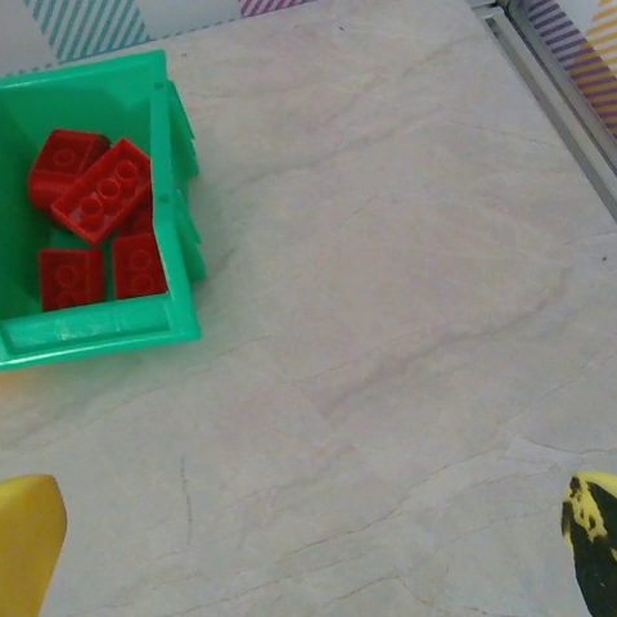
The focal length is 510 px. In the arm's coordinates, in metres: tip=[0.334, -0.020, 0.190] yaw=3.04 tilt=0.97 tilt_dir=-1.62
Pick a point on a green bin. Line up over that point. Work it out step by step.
Green bin: pixel (79, 328)
Spot straight below the gripper: (339, 558)
Error right in the picture ≈ -0.137 m
Error up in the picture ≈ 0.112 m
Picture right, in the arm's axes = (cos(yaw), sin(yaw)) = (cos(3.04), sin(3.04)) = (-0.995, 0.101)
Picture up, in the arm's axes = (-sin(yaw), cos(yaw)) = (-0.101, -0.995)
Move = error right * picture right + error up * picture up = -0.137 * (-0.995, 0.101) + 0.112 * (-0.101, -0.995) = (0.125, -0.125) m
Goal = tip + move = (0.334, -0.020) + (0.125, -0.125) = (0.459, -0.145) m
Distance to move = sqrt(0.125^2 + (-0.125)^2) = 0.177 m
Already lined up (within 0.02 m)? 0.177 >= 0.02, so no
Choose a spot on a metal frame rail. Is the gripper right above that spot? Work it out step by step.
Metal frame rail: pixel (612, 167)
Spot straight below the gripper: (339, 558)
Error right in the picture ≈ 0.204 m
Error up in the picture ≈ 0.248 m
Picture right, in the arm's axes = (cos(yaw), sin(yaw)) = (cos(3.04), sin(3.04)) = (-0.995, 0.101)
Picture up, in the arm's axes = (-sin(yaw), cos(yaw)) = (-0.101, -0.995)
Move = error right * picture right + error up * picture up = 0.204 * (-0.995, 0.101) + 0.248 * (-0.101, -0.995) = (-0.228, -0.226) m
Goal = tip + move = (0.334, -0.020) + (-0.228, -0.226) = (0.106, -0.246) m
Distance to move = sqrt((-0.228)^2 + (-0.226)^2) = 0.321 m
Lined up (within 0.02 m)? 0.321 >= 0.02, so no
